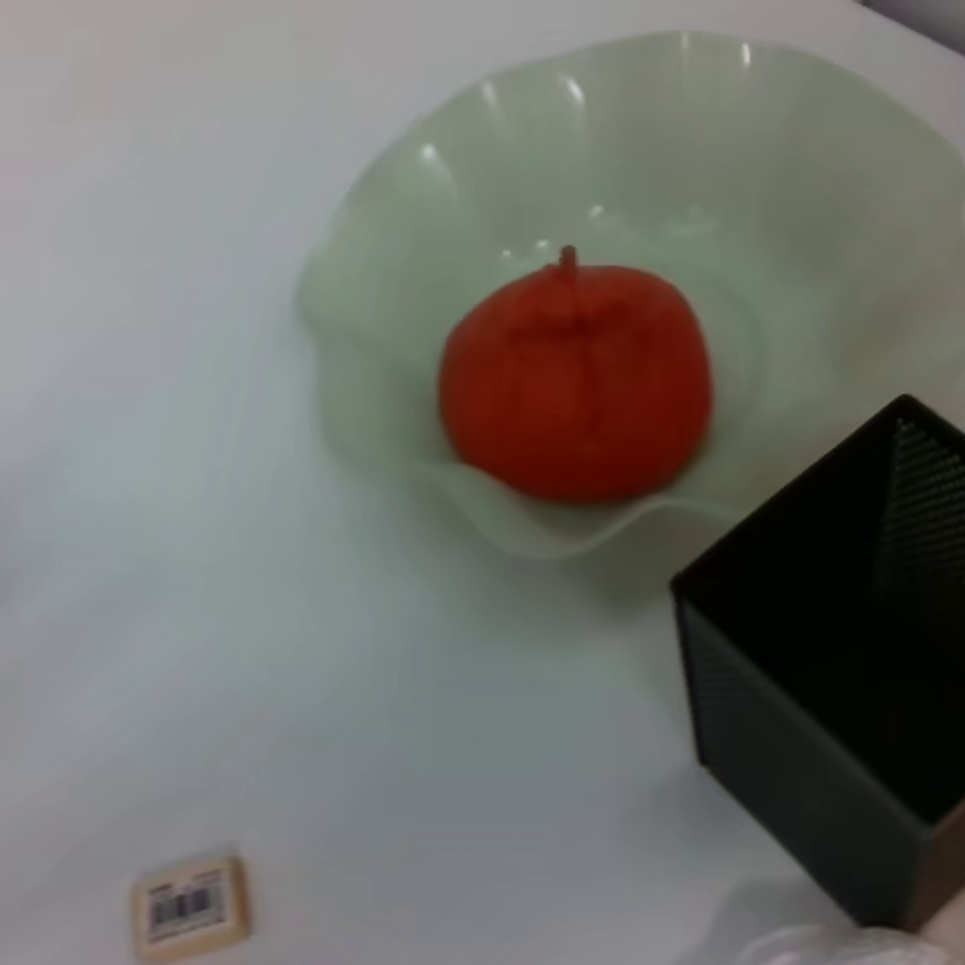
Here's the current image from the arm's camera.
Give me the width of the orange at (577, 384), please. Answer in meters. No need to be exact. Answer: 0.09 meters
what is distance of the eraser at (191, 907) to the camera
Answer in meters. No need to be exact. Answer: 0.35 meters
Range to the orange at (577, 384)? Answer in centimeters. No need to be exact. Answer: 38 centimeters
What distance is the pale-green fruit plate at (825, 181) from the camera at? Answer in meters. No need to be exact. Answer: 0.42 meters
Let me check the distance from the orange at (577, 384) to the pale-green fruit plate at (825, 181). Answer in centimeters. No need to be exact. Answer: 12 centimeters
